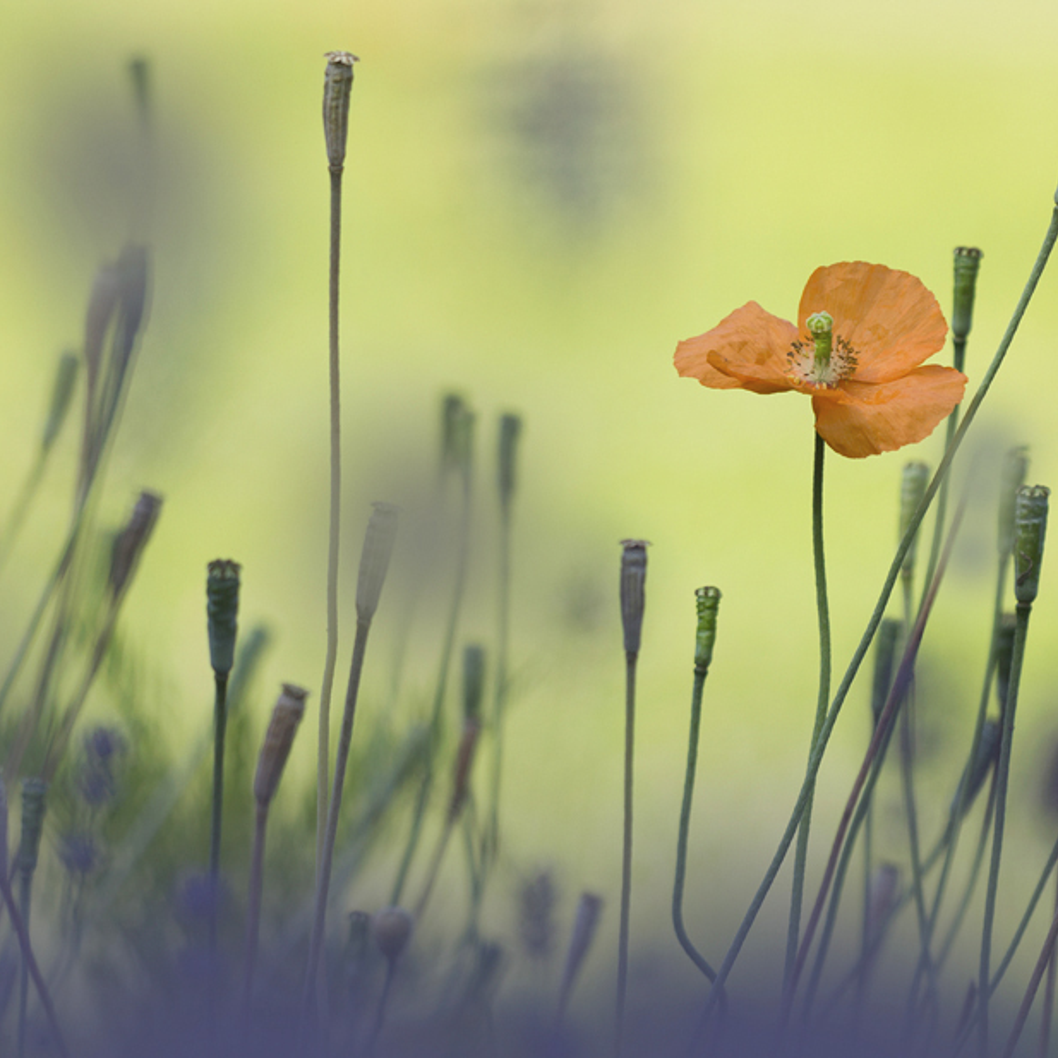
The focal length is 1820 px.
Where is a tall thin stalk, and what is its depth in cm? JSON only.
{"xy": [336, 168], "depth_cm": 31.0}
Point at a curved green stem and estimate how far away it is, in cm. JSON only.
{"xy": [878, 613], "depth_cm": 28.7}
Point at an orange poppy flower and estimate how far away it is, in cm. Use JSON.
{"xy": [842, 357], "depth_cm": 35.8}
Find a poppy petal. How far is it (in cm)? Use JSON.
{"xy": [889, 412], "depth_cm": 31.7}
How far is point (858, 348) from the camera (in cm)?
35.5
